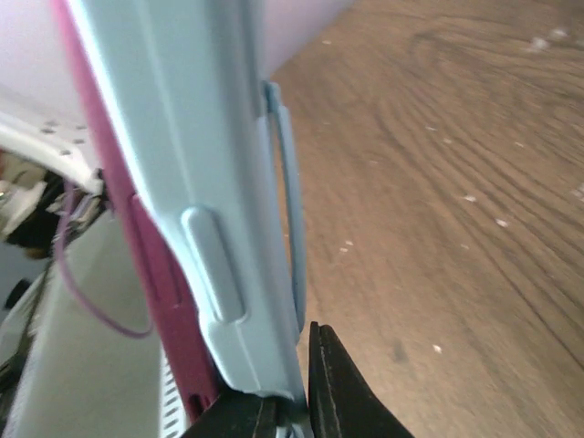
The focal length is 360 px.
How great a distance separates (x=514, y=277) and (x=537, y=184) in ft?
0.24

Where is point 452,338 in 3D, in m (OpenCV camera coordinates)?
(0.110, 0.081, 0.240)

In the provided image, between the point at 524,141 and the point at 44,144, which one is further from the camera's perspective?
the point at 44,144

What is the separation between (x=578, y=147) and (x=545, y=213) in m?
0.06

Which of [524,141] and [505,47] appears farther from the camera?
[505,47]

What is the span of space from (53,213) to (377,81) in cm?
122.4

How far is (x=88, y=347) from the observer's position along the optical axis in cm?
53.7

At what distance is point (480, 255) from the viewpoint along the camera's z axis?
256 millimetres

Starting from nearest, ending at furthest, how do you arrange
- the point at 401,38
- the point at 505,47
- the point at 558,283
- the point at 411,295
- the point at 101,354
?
the point at 558,283 → the point at 411,295 → the point at 505,47 → the point at 401,38 → the point at 101,354

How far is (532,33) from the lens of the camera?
32.7 centimetres

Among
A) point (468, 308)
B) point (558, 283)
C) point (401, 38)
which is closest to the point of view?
point (558, 283)

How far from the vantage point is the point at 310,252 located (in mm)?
358

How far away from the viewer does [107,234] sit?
0.72m

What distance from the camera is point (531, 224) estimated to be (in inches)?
9.67

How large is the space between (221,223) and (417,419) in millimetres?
246

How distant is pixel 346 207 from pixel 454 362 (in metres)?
0.17

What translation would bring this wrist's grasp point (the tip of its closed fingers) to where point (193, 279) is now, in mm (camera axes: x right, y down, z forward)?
(-14, -27, -51)

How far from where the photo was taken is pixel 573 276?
0.22m

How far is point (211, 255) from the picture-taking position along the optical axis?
0.04 m

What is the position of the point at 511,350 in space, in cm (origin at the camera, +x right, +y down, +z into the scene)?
(13.6, 8.1, 21.6)

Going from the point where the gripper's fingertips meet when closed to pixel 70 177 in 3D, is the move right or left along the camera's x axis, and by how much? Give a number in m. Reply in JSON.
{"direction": "left", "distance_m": 0.238}

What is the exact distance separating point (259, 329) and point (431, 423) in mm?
227

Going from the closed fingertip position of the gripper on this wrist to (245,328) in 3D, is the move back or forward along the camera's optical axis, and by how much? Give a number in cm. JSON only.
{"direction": "back", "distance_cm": 4.6}

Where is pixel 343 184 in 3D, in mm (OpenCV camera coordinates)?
(57, -36, 379)

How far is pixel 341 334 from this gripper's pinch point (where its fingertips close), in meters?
0.21

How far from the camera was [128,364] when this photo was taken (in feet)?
1.49

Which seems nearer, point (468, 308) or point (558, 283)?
point (558, 283)
